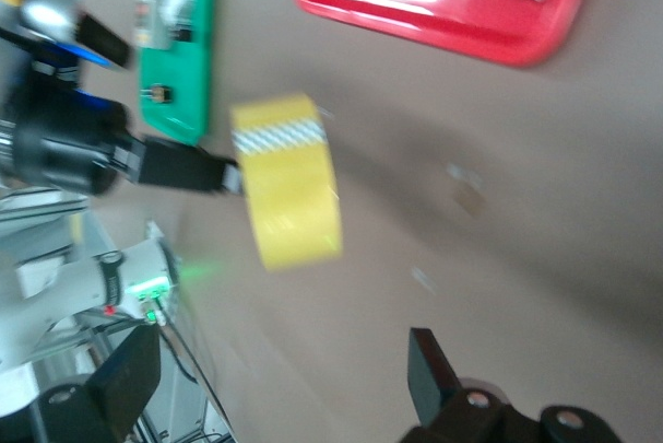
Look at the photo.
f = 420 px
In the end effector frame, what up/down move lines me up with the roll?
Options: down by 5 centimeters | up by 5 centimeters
up by 5 centimeters
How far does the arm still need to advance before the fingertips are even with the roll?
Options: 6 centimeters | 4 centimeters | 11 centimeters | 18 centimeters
11 centimeters
